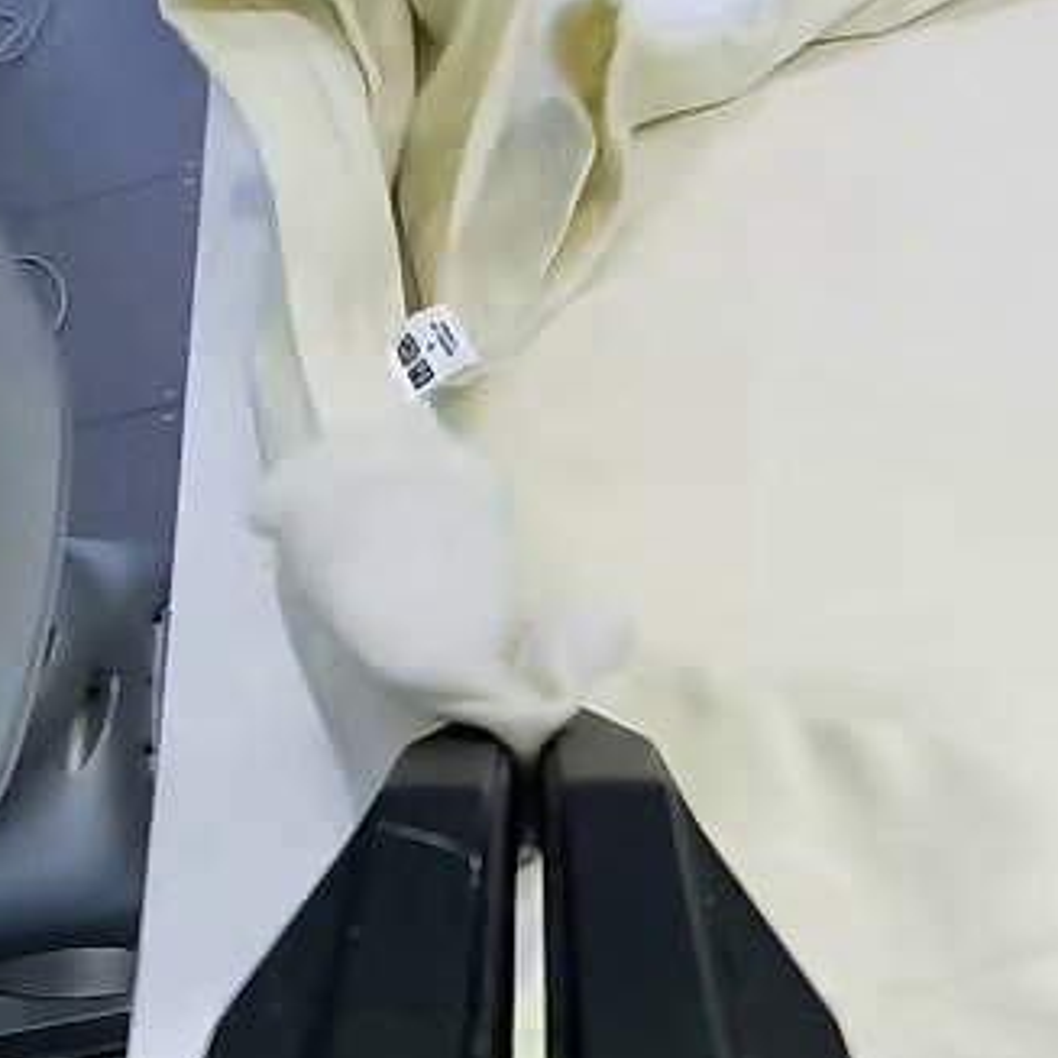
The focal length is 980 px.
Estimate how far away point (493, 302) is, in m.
0.224
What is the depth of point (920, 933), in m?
0.162
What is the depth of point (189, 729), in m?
0.221
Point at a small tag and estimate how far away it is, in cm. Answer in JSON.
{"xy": [435, 357], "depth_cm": 19.7}
